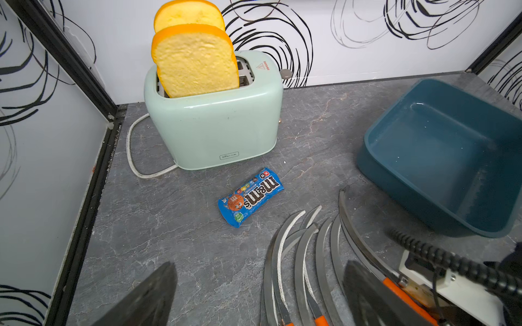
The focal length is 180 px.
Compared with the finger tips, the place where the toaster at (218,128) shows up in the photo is higher.
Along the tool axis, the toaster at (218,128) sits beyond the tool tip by 23cm.
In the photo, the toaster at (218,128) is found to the left of the gripper.
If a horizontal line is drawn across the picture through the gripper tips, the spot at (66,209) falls above it.
